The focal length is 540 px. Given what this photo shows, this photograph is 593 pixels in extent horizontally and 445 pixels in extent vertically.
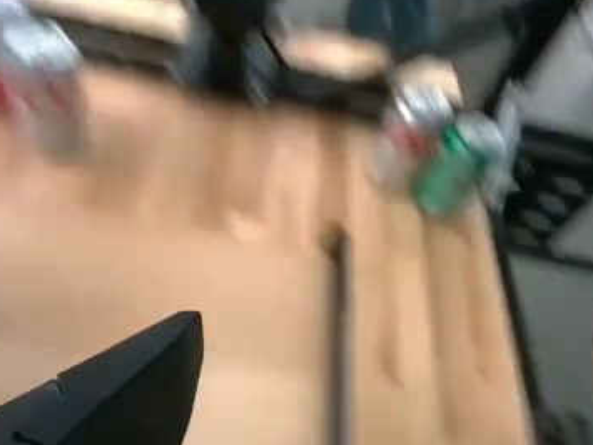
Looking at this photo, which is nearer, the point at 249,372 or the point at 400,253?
the point at 249,372

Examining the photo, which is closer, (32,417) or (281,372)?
(32,417)

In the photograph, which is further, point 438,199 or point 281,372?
point 438,199

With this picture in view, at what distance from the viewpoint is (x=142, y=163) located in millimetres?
616

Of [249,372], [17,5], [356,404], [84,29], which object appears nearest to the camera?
[249,372]

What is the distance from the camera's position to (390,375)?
1.713 ft

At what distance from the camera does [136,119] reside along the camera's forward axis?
65.7 cm

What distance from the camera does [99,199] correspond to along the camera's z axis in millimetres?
574

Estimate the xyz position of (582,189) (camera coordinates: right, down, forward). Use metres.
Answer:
(0.443, -0.050, 0.812)

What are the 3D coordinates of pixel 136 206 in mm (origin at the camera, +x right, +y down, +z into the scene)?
(-167, -16, 579)

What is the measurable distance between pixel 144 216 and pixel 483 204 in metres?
0.42

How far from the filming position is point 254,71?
0.71m

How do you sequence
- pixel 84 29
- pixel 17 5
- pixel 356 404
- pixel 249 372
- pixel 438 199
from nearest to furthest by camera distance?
pixel 249 372 < pixel 356 404 < pixel 17 5 < pixel 438 199 < pixel 84 29

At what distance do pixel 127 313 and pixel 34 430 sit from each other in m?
0.30

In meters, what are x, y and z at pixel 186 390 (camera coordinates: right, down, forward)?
(-0.020, 0.030, 0.098)

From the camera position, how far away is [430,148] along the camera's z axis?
2.002 ft

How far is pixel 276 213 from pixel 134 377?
1.769ft

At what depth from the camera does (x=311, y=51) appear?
80.9 centimetres

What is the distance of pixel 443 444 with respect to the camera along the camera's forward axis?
1.607ft

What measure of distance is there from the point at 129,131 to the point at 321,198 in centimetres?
23.6

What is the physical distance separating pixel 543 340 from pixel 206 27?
21.15 inches

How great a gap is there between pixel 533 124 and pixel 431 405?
0.50m

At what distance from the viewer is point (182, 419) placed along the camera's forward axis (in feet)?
0.32
